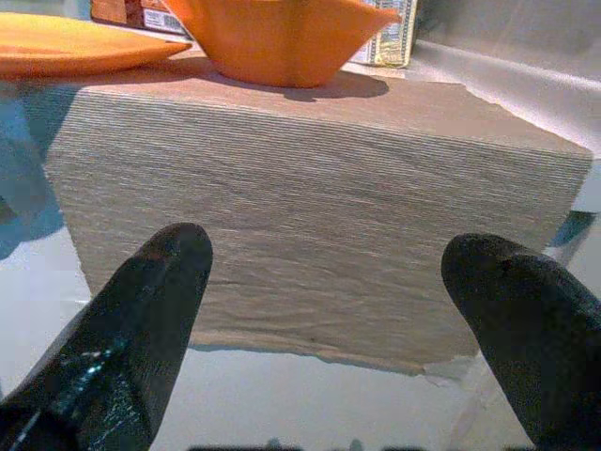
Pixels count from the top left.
[INFO] farther from camera (the spot at pixel x=494, y=369 vs the spot at pixel x=515, y=227): The spot at pixel x=515, y=227
[INFO] which nearer the spot at pixel x=47, y=116 vs the spot at pixel x=157, y=24: The spot at pixel x=47, y=116
[INFO] farthest of the spot at pixel x=465, y=99 and the spot at pixel x=270, y=175: The spot at pixel x=465, y=99
